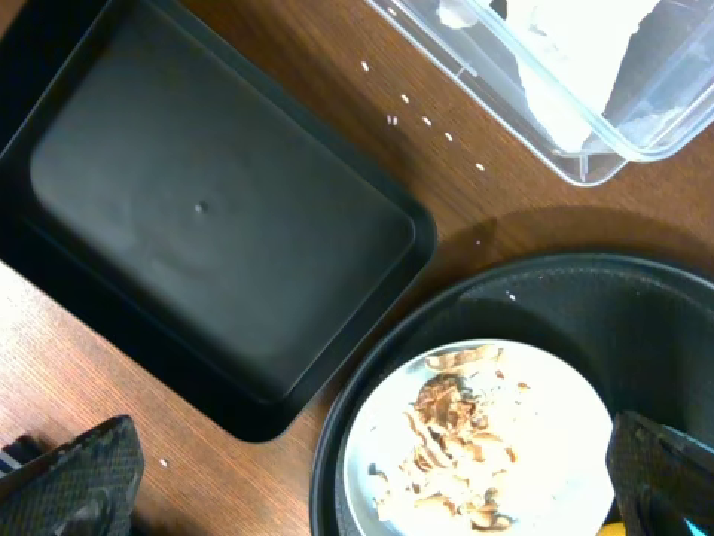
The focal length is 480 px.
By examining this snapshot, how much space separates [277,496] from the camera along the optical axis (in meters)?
0.358

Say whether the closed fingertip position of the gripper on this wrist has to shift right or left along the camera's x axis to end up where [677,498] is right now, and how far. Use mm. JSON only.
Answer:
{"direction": "right", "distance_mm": 47}

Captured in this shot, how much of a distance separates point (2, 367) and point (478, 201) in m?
0.356

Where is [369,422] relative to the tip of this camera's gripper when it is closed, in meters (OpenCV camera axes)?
(0.006, 0.072, 0.236)

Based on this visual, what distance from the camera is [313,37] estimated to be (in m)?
0.314

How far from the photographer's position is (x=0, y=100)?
1.013ft

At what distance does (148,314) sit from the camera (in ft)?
1.125

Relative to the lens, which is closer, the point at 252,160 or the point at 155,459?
the point at 252,160

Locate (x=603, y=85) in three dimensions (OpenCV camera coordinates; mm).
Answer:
(155, -115, 296)

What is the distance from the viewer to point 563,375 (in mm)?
321

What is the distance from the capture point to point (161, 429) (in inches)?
13.97

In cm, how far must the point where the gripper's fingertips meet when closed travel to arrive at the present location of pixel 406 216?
24.2

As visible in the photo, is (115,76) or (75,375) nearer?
(115,76)

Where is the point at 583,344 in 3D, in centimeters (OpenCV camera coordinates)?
(15.8, 5.3, 32.9)

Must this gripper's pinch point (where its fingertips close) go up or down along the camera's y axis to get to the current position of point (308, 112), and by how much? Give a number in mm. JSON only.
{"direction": "up", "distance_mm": 132}

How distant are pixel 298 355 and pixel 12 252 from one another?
0.193 m

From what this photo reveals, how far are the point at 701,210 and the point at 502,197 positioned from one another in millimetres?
137

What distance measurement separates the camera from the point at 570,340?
1.080 ft

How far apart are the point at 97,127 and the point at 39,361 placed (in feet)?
0.559

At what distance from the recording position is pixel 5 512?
2.52 inches

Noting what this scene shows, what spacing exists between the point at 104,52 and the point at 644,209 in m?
0.374

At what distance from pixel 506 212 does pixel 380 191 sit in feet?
0.284

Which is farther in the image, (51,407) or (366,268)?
(51,407)

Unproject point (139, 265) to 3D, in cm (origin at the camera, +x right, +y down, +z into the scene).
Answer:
(-15.0, -0.2, 33.9)

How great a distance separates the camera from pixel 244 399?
13.57 inches
